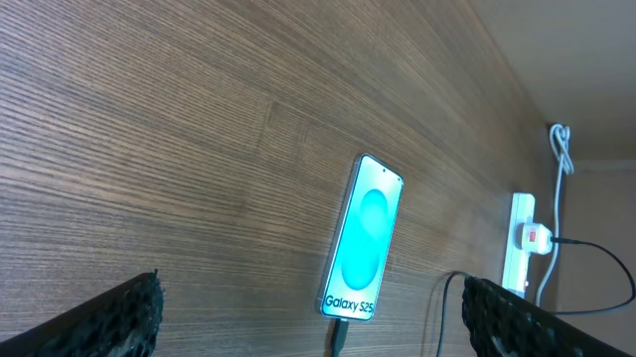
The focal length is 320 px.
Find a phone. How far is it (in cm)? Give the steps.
Position in the image: (374, 191)
Opposite edges: (344, 317), (380, 161)
Span in the image = √((380 - 344)² + (317 - 161)²) = 160 px
True span ≈ 14.6 cm
Distance from the camera = focal length · true span / span in the image = 320 · 14.6 / 160 = 29.2 cm
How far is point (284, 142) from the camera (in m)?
0.246
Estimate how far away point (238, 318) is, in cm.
22.1
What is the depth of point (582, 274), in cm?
80.7
